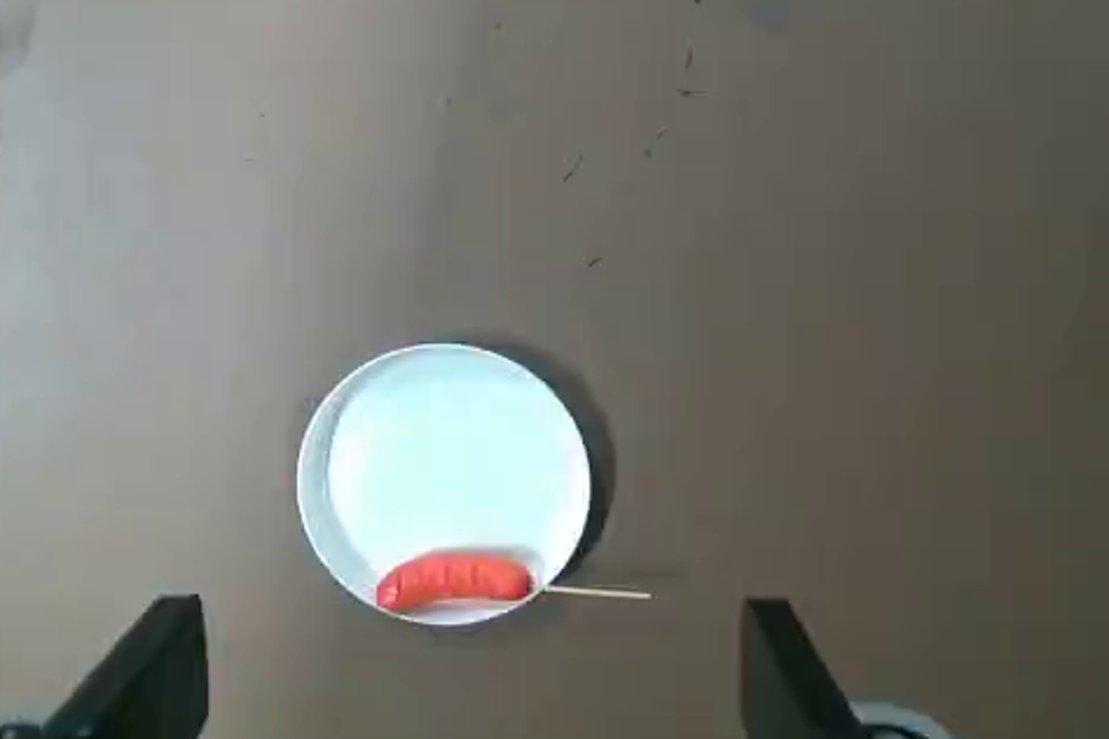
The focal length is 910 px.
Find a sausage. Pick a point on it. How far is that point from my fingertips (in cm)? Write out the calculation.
Where the fingertips would meet: at (480, 606), depth ≈ 15.6 cm
Sausage: at (445, 576), depth ≈ 56.7 cm
Ahead = object depth − fingertip depth = 56.7 − 15.6 = 41.1 cm
Right of the fingertips ≈ -4.4 cm
Down from the fingertips ≈ 12.5 cm
Distance = √(ahead² + right² + down²) = √(41.1² + (-4.4)² + 12.5²) = 43.2 cm
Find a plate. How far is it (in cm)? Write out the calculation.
Location: (441, 447)
Edge pixels: (297, 480), (589, 467)
Size in pixels = √((589 − 297)² + (480 − 467)²) = 292 px
True size ≈ 18.4 cm
Depth = focal length × true size / size in pixels = 910 × 18.4 / 292 = 57.3 cm
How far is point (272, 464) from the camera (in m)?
0.584
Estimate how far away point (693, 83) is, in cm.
55.2
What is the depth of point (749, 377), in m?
0.574
